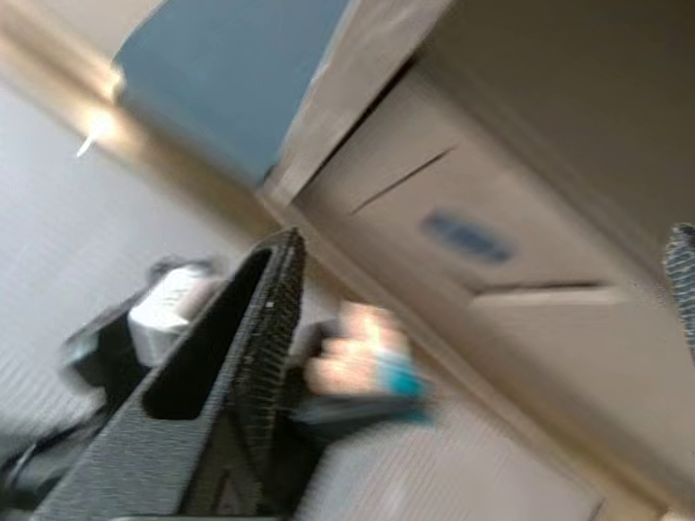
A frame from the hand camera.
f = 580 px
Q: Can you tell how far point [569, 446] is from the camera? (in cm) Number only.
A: 90.7
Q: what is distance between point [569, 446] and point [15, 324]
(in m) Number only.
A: 0.814
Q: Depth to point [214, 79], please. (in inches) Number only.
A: 24.6
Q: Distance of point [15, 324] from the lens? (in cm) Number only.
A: 80.1
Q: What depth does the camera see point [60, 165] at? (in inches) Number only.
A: 32.3
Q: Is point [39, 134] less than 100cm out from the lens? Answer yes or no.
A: yes
